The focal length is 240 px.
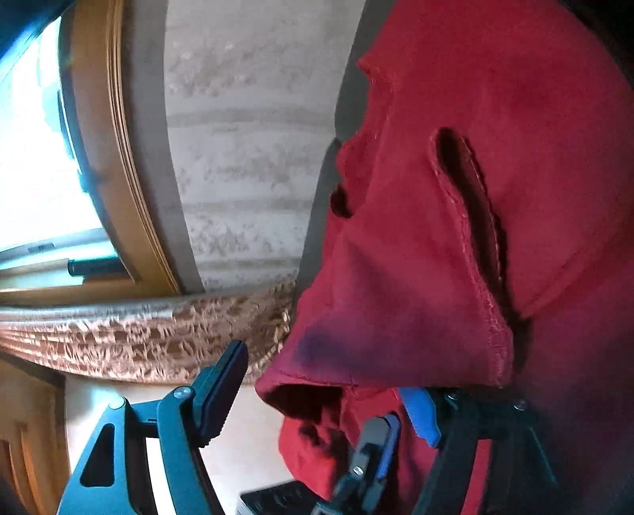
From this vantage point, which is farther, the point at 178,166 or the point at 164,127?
the point at 178,166

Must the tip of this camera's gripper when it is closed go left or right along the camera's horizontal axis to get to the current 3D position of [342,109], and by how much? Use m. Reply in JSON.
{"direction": "right", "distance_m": 0.036}

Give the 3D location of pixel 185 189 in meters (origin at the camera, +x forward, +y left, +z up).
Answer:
(0.367, 0.234, 0.155)

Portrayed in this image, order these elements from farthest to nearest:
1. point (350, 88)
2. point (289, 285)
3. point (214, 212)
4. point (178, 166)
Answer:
point (289, 285) > point (214, 212) > point (178, 166) > point (350, 88)

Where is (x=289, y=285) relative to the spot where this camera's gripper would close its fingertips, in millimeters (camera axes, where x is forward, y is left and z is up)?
(432, 66, 16)

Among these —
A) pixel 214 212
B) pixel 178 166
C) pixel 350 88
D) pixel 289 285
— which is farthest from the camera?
pixel 289 285

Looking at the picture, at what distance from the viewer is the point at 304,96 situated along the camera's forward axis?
0.285 meters

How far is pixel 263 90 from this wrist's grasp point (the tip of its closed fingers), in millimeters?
337

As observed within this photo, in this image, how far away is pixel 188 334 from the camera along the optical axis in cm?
56.7

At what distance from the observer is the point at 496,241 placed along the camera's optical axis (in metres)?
0.074

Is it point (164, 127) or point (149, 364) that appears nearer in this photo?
point (164, 127)

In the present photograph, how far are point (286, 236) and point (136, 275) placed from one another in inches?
15.63

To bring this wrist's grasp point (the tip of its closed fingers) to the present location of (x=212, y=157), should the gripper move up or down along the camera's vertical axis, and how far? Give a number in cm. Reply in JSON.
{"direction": "up", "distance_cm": 22.8}

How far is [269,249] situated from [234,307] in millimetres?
162

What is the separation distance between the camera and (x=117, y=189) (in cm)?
30.9

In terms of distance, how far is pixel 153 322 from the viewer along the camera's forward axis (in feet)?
1.640

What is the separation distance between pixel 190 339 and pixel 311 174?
514 millimetres

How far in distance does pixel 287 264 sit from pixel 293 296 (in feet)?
0.270

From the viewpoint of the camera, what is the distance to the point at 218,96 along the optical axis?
0.830ft

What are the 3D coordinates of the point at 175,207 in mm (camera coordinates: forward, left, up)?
(389, 266, 129)

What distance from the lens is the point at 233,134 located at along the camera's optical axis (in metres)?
0.313

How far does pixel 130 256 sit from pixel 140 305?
0.422 feet

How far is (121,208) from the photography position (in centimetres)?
34.2

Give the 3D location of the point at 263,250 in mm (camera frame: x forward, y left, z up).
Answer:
(540, 122, 57)

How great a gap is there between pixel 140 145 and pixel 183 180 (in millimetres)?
106

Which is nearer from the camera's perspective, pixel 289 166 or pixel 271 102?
pixel 271 102

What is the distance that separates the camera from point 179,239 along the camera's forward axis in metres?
0.453
